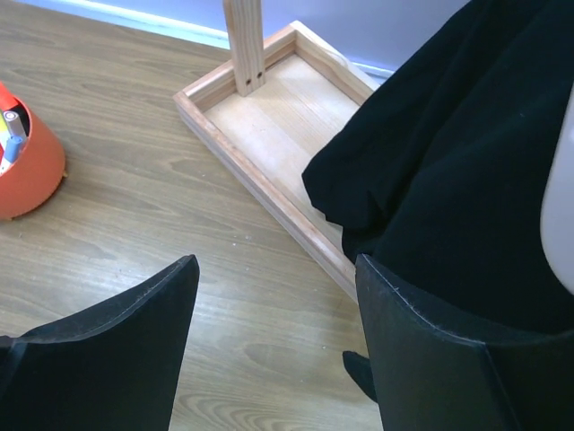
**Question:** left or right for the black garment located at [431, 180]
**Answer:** Right.

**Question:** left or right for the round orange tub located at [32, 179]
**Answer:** Left.

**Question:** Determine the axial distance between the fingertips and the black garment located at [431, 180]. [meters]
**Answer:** 0.065 m.

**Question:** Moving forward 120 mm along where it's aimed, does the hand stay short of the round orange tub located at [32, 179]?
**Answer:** Yes.

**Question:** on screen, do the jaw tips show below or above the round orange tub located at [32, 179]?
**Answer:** Below.

